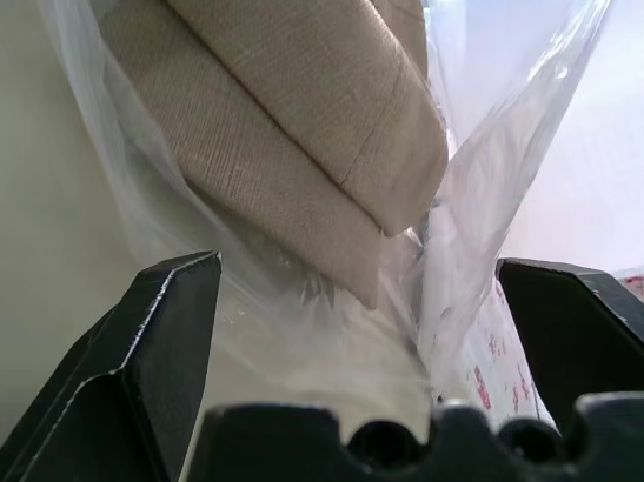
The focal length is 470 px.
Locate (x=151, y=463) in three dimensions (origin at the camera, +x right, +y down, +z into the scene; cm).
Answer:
(-2.5, 3.2, 6.6)

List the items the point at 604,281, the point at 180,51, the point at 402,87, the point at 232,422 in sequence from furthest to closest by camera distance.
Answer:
the point at 402,87 > the point at 180,51 > the point at 604,281 > the point at 232,422

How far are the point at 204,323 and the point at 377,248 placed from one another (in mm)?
111

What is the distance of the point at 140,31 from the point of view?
0.113 metres

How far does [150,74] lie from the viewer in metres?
0.114

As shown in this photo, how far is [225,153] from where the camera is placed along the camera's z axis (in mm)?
126

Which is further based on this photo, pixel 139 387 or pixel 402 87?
pixel 402 87

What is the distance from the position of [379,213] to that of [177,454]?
0.131 m

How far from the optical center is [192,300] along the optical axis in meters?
0.084

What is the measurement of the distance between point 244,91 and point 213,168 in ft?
0.081

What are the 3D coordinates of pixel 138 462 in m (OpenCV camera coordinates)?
(-0.026, 0.032, 0.066)

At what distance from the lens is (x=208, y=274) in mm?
96

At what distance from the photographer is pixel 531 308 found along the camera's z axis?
0.089 metres

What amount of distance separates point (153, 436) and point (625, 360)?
0.066 metres

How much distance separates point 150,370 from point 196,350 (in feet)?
0.065

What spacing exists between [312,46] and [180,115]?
44mm

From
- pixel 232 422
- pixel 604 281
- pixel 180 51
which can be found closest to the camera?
pixel 232 422

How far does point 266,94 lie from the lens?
13.1 cm

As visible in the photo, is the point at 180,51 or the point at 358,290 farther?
the point at 358,290

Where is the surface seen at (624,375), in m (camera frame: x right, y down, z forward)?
(0.042, 0.019, 0.063)

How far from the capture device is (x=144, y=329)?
65 mm

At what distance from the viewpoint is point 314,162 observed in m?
0.157

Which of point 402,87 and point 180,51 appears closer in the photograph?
point 180,51
